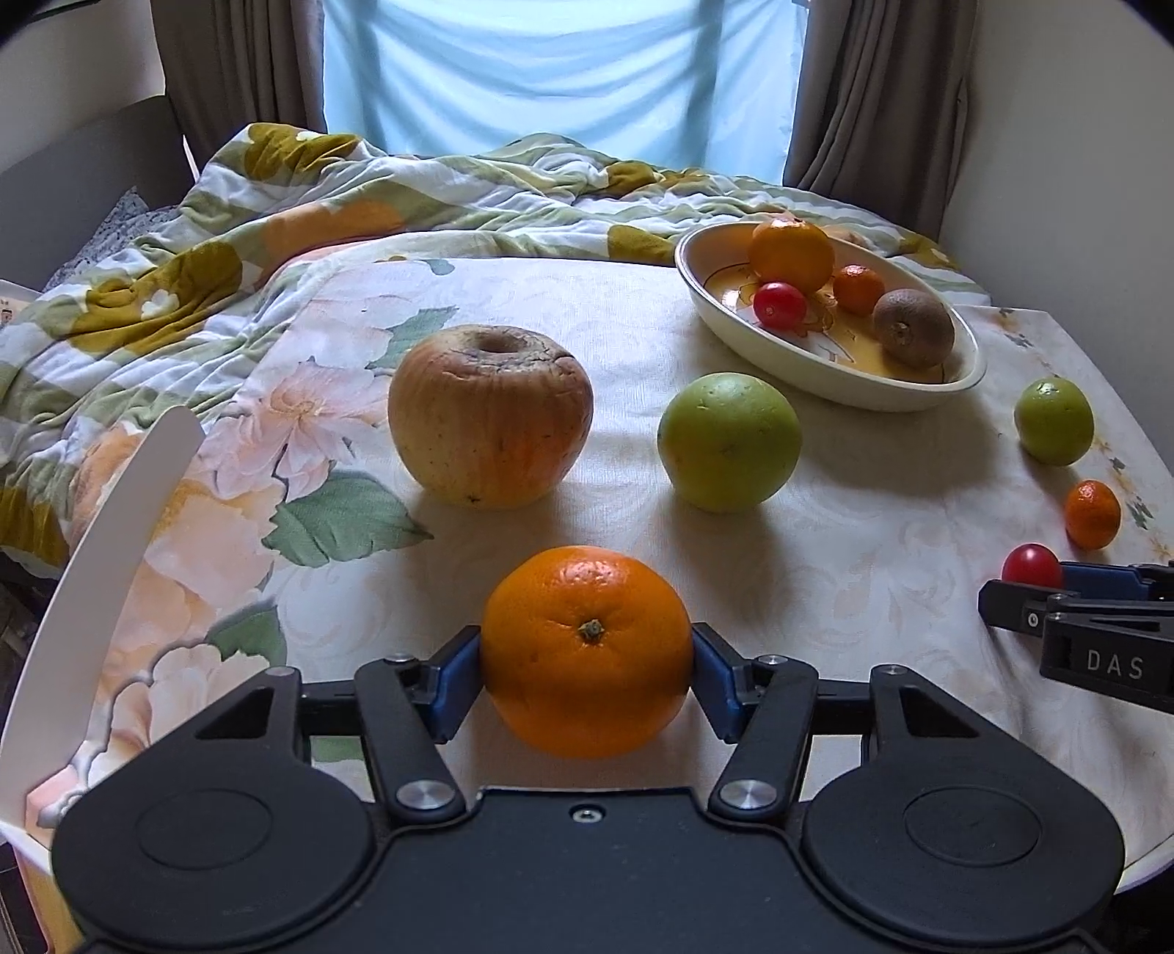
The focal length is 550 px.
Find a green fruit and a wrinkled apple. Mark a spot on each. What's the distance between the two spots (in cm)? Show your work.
Green fruit: pixel (728, 441), depth ≈ 17.6 cm
Wrinkled apple: pixel (490, 415), depth ≈ 15.7 cm
Gap in the image plane ≈ 7.5 cm
Depth gap = 17.6 - 15.7 = 1.9 cm
Total distance = √(gap in the image plane² + depth gap²) = √(7.5² + 1.9²) = 7.7 cm
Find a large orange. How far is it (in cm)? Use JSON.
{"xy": [588, 632], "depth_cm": 11.9}
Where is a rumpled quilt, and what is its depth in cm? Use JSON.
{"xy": [367, 199], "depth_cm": 70.8}
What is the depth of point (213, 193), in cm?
70.8
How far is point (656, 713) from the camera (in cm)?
12.1
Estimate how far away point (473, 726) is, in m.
0.149
